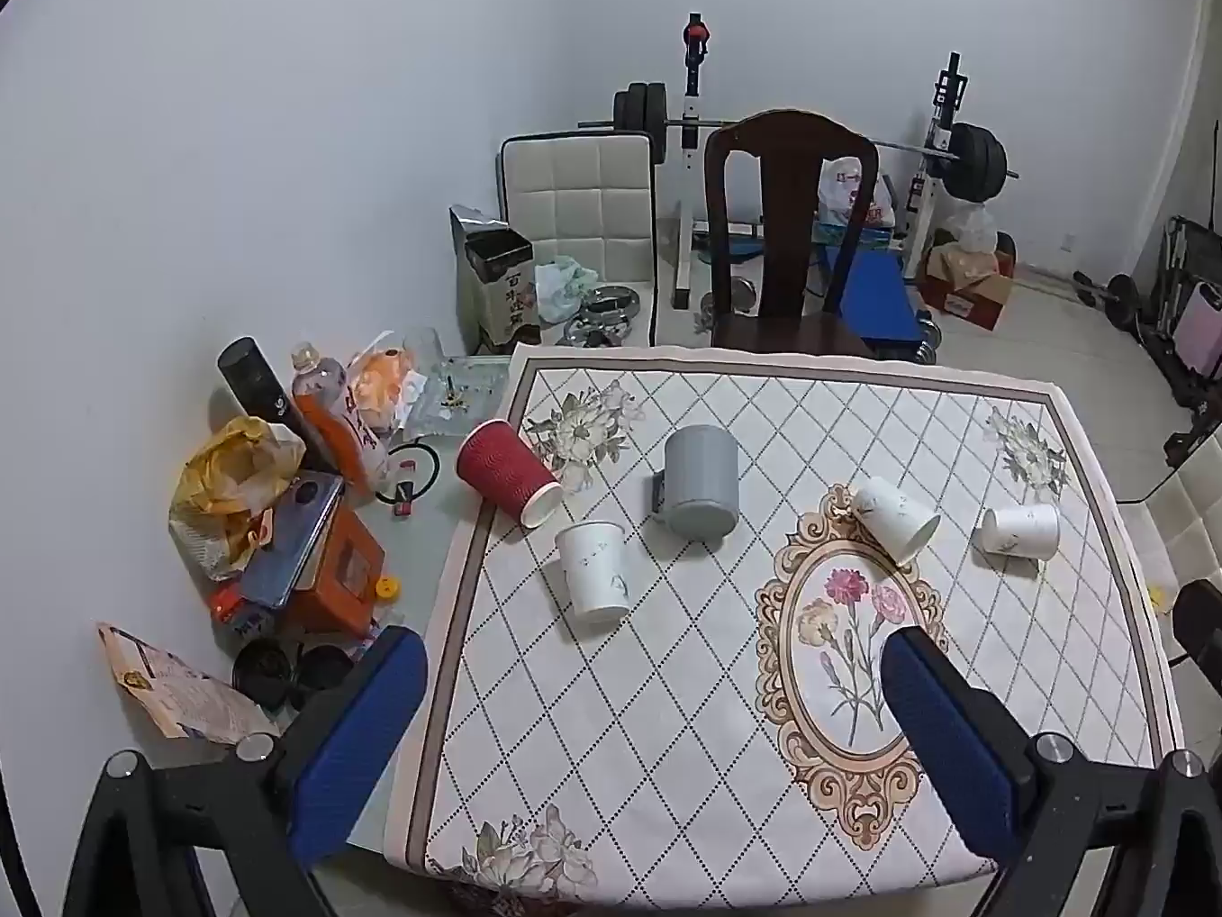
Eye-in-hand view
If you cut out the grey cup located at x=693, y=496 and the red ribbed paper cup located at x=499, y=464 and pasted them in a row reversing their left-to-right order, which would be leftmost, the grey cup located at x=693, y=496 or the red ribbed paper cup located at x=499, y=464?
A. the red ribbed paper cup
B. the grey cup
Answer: B.
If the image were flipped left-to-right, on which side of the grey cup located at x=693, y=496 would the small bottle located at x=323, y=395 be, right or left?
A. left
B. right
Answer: B.
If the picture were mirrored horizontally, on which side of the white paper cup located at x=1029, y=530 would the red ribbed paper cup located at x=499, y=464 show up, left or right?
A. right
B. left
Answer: A.
